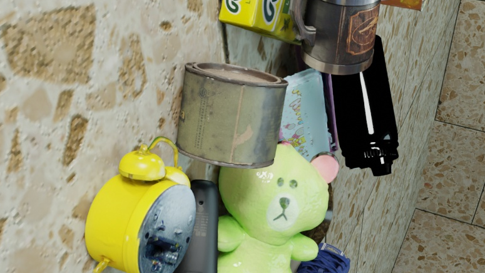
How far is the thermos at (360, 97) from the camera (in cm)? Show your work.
Opposite edges: (376, 36), (397, 158)
Physical size across the line of sight ≈ 18.2 cm
Size in the image = √((397 − 376)² + (158 − 36)²) = 124 px
Focal length ≈ 570 px
Distance = focal length × physical size / size in the image = 570 × 18.2 / 124 = 83.7 cm
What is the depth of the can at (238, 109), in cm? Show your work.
Opposite edges: (180, 107), (280, 124)
Physical size across the line of sight ≈ 8.9 cm
Size in the image = √((280 − 180)² + (124 − 107)²) = 101 px
Distance = focal length × physical size / size in the image = 570 × 8.9 / 101 = 50.2 cm
